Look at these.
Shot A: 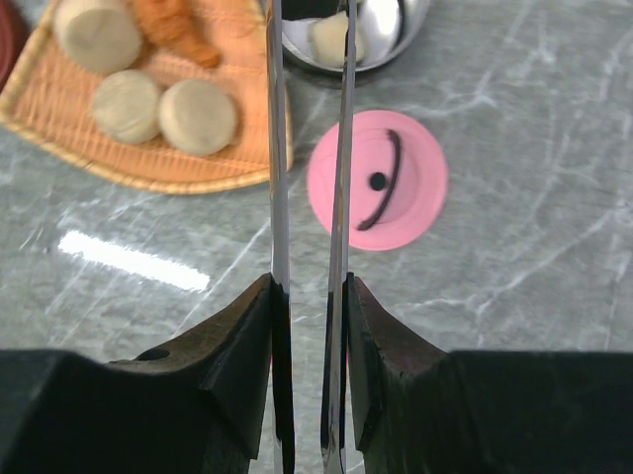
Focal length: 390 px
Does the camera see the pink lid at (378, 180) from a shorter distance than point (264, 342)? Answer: no
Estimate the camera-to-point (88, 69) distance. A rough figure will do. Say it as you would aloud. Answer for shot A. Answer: thirty centimetres
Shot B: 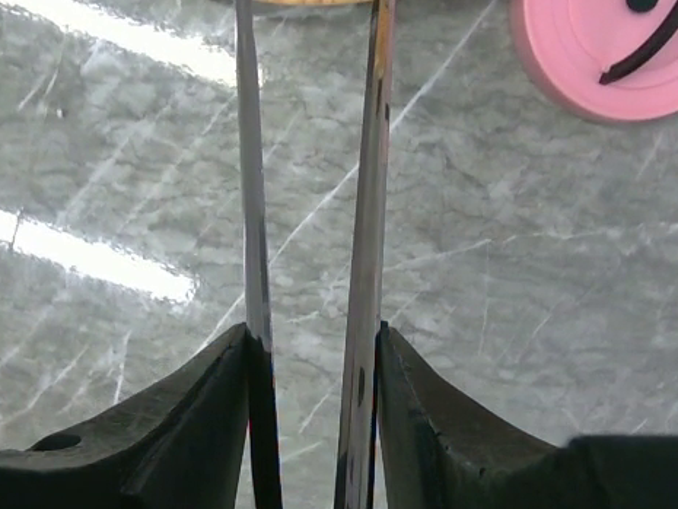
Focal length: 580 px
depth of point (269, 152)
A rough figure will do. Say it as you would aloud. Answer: thirty-two centimetres
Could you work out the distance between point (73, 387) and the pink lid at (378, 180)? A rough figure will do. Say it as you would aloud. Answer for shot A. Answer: thirty-two centimetres
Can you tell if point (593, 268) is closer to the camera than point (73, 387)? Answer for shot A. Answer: no
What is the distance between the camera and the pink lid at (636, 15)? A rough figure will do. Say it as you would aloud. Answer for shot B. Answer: twenty-nine centimetres
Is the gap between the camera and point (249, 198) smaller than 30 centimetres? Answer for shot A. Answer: no
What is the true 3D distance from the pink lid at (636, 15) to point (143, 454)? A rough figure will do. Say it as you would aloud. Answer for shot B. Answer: thirty-two centimetres
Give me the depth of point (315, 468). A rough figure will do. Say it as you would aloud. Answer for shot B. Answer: thirty-five centimetres
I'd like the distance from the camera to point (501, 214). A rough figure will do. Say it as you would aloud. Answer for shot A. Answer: thirty-seven centimetres
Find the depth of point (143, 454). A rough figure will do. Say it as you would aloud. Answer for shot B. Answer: seven centimetres
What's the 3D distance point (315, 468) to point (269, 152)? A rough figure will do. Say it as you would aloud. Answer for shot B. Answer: nineteen centimetres
